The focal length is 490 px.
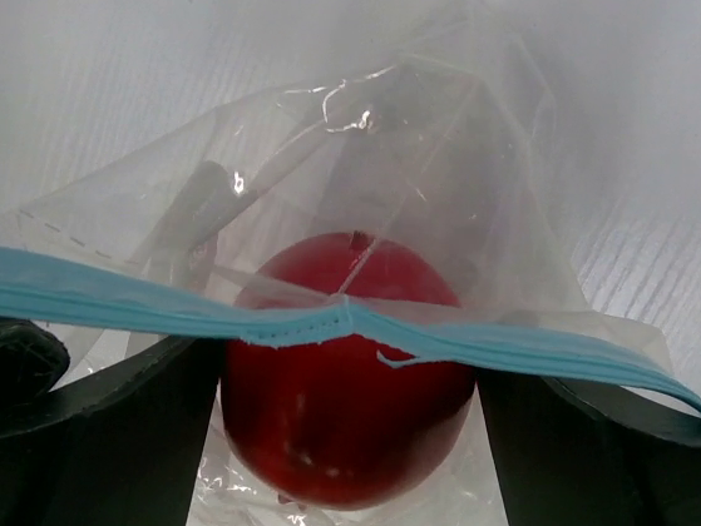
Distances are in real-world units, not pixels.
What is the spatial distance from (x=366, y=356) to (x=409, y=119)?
92 millimetres

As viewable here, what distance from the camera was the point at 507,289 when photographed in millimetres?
168

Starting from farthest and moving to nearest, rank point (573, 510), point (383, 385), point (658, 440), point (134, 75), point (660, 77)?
point (134, 75), point (660, 77), point (383, 385), point (573, 510), point (658, 440)

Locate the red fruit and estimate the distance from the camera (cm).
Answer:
(346, 430), 11.0 cm

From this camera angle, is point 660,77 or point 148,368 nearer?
point 148,368

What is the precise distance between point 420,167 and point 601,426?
112 mm

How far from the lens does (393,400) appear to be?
0.11 m

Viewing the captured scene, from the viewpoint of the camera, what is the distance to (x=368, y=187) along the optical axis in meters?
0.17

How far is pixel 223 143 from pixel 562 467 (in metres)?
0.15

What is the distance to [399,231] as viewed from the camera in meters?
0.17

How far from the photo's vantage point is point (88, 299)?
8.2 centimetres

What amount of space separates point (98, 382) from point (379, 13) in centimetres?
14.0

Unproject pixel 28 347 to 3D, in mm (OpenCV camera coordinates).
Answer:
(-55, 15, 84)

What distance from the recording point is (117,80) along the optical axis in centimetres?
19.1

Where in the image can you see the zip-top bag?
[434, 142]

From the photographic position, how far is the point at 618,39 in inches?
5.82

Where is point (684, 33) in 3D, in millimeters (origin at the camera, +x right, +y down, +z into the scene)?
(100, -69, 144)

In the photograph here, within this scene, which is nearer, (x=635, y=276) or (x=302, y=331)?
(x=302, y=331)

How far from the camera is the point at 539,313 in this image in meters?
0.17
